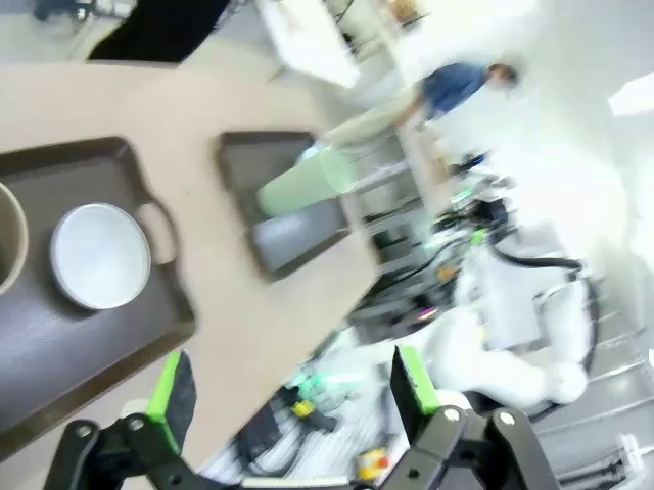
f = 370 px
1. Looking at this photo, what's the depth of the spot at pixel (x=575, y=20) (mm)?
2434
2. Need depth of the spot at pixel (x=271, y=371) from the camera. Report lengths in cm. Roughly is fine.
60
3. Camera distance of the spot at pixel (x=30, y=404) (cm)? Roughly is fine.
27
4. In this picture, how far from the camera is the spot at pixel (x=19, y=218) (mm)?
189
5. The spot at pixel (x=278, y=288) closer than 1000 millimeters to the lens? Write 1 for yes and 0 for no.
1
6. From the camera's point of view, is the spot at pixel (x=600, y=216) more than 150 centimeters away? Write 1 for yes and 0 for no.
1
